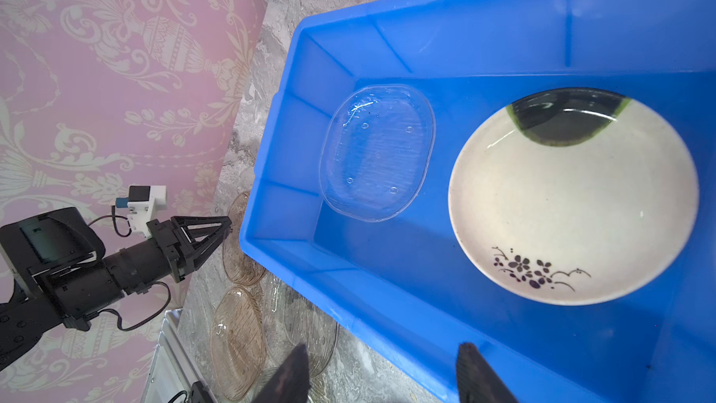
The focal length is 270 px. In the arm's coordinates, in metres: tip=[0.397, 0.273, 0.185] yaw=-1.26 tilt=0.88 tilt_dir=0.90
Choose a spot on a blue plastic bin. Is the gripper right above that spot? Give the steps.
Blue plastic bin: at (636, 371)
Going straight down, the gripper lands at: (487, 313)
Offset right in the picture ≈ 0.090 m
Offset up in the picture ≈ -0.028 m
Picture right, in the arm's axes = (cos(yaw), sin(yaw)) = (cos(-1.26), sin(-1.26)) = (0.306, -0.952)
Picture up, in the arm's axes = (-sin(yaw), cos(yaw)) = (0.952, 0.306)
Move = offset right × picture right + offset up × picture up = 0.090 × (0.306, -0.952) + (-0.028) × (0.952, 0.306) = (0.001, -0.094) m
Goal = tip + move = (0.397, 0.273) + (0.001, -0.094) = (0.398, 0.179) m
Length of the move = √(0.001² + (-0.094)²) = 0.094 m
Lined up (within 0.02 m)? 0.094 ≥ 0.02, so no
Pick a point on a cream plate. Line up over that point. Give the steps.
Cream plate: at (573, 192)
Going straight down, the gripper lands at: (487, 313)
Offset right in the picture ≈ 0.071 m
Offset up in the picture ≈ 0.086 m
Picture right, in the arm's axes = (cos(yaw), sin(yaw)) = (cos(-1.26), sin(-1.26)) = (0.306, -0.952)
Picture up, in the arm's axes = (-sin(yaw), cos(yaw)) = (0.952, 0.306)
Move = offset right × picture right + offset up × picture up = 0.071 × (0.306, -0.952) + 0.086 × (0.952, 0.306) = (0.104, -0.041) m
Goal = tip + move = (0.397, 0.273) + (0.104, -0.041) = (0.501, 0.232) m
Length of the move = √(0.104² + (-0.041)²) = 0.112 m
Lined up before the move (within 0.02 m)? 0.112 ≥ 0.02, so no
